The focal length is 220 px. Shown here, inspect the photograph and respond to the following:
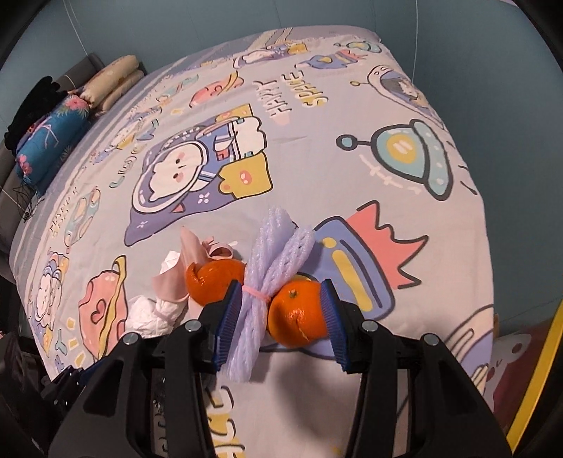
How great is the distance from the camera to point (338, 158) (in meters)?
0.254

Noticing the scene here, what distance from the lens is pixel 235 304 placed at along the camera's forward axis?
105mm

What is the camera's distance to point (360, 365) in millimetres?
64

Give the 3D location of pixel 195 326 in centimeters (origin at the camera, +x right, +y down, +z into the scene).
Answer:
(-3.4, 3.8, 7.5)

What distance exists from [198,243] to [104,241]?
25.4cm

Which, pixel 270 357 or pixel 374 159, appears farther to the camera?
pixel 374 159

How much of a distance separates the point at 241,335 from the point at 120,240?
10.69 inches

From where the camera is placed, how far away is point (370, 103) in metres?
0.304

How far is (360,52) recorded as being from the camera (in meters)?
0.450

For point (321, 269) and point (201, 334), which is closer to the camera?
point (201, 334)

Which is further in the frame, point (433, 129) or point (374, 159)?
point (433, 129)

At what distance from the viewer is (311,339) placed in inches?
5.88

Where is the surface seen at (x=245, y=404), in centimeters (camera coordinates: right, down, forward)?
(-3.1, 15.4, 14.2)

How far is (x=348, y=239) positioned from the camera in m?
0.203

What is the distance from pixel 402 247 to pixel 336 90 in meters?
0.319

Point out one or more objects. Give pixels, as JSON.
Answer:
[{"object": "foam net", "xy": [278, 240]}, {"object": "blue bolster", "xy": [49, 137]}]

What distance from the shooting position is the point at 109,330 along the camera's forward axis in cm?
19.9

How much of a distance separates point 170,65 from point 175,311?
1723 mm
